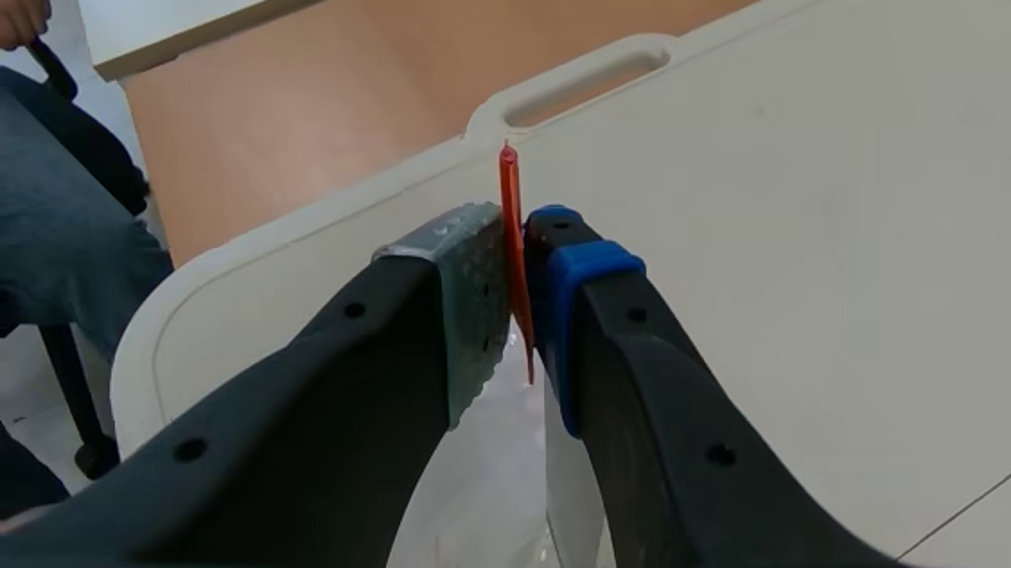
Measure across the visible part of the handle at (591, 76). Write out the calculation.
Actual size ≈ 13.2 cm
Endpoints: (467, 131), (674, 40)
Size in the image = √((674 - 467)² + (131 - 40)²) = 226 px
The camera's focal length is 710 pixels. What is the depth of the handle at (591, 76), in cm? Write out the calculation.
Depth = focal length · actual size / size in the image = 710 · 13.2 / 226 = 41.5 cm
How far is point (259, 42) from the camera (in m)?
0.767
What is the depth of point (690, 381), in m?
0.076
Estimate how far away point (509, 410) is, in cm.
29.7
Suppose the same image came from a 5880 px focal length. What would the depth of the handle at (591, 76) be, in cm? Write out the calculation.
Depth = focal length · actual size / size in the image = 5880 · 13.2 / 226 = 343.4 cm
